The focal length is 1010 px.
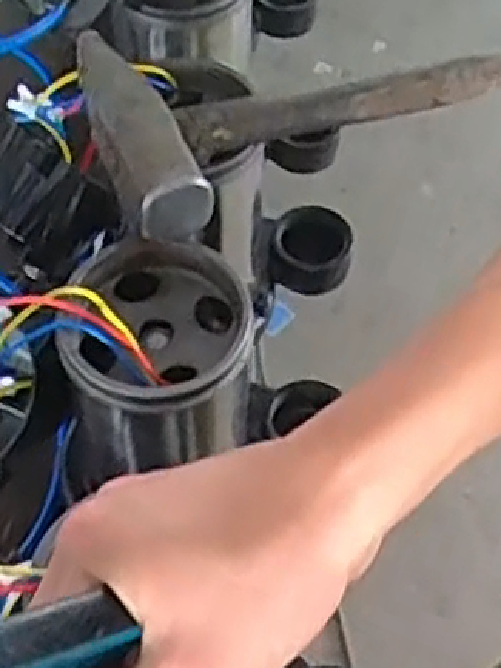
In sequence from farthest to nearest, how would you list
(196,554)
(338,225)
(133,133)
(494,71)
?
1. (338,225)
2. (494,71)
3. (133,133)
4. (196,554)

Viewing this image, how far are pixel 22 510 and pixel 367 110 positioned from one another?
0.314 metres

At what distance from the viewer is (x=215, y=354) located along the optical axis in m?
0.485

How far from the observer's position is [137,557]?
308mm

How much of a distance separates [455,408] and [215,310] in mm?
226

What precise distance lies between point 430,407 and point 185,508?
0.080 m

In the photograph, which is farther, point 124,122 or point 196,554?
point 124,122

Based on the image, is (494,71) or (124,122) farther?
(494,71)

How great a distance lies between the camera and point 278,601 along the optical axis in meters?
0.302

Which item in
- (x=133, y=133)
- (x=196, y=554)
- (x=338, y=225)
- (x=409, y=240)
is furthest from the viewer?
(x=409, y=240)

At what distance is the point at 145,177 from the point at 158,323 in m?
0.072

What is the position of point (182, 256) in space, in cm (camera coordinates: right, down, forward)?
(-3.4, -3.9, 50.0)

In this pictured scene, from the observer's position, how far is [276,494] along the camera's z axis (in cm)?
30.5

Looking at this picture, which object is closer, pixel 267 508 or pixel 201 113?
pixel 267 508

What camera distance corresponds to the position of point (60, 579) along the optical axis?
0.320 meters

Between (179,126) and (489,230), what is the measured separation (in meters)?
1.459

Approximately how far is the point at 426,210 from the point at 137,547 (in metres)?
1.601

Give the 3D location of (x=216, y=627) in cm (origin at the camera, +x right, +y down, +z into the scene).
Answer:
(-0.9, 8.3, 29.7)

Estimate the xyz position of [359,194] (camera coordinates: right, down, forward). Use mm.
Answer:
(200, -255, 1819)

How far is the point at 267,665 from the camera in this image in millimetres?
304

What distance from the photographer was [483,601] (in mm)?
1565

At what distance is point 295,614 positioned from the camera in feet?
0.997

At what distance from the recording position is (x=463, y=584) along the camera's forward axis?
1570mm
